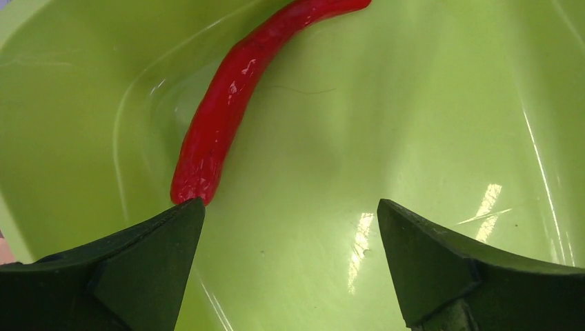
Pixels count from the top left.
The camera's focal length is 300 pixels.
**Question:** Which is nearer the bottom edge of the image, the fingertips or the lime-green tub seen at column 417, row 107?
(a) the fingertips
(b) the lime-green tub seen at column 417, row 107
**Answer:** a

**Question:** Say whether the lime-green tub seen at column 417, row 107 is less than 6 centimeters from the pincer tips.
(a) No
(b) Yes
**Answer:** a

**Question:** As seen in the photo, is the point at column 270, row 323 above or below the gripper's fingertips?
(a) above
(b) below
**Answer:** b

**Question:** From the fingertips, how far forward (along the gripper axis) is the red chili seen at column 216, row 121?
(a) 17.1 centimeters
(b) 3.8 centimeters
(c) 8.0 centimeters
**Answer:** b

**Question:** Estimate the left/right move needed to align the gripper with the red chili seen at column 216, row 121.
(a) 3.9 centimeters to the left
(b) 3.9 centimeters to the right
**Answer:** a

